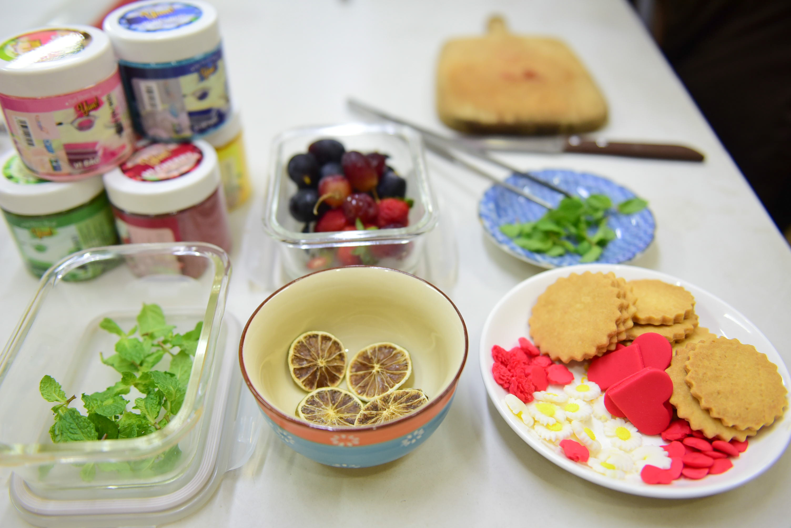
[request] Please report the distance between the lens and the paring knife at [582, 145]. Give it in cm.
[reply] 58.2 centimetres
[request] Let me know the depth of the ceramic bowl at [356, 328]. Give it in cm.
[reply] 41.1 centimetres
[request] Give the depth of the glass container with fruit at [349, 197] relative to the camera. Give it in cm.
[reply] 43.3 centimetres
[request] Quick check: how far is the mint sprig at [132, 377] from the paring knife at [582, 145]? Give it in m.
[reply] 0.389 metres
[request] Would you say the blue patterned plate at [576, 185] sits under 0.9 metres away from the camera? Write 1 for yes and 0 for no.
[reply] 1
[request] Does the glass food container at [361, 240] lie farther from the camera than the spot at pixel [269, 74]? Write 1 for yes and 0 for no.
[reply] 0
